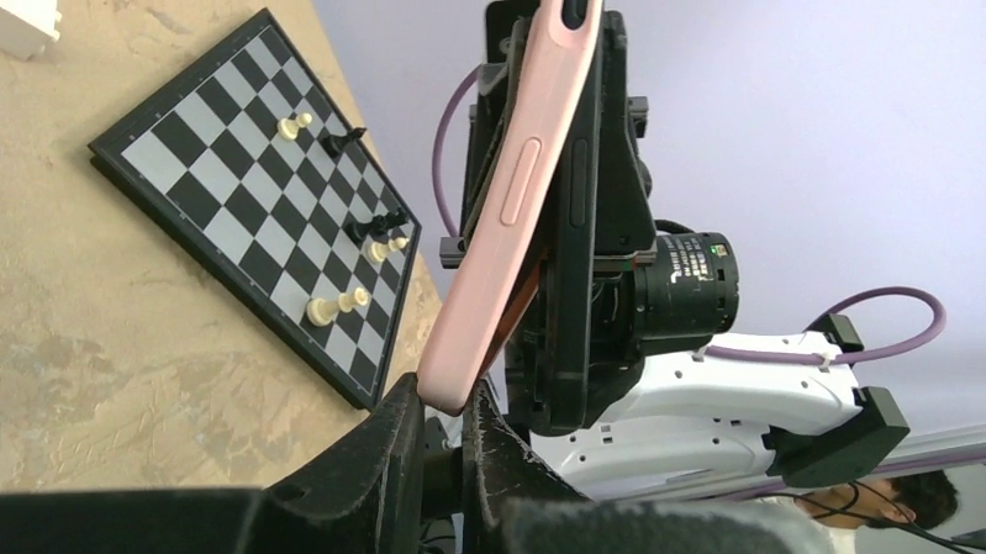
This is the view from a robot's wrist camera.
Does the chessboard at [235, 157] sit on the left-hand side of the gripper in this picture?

Yes.

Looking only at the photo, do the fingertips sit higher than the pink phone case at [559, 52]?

No.

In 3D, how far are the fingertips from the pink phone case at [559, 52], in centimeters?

8.9 cm.

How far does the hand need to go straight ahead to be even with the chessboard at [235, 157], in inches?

12.1 in.

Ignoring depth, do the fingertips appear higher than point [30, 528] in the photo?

Yes.

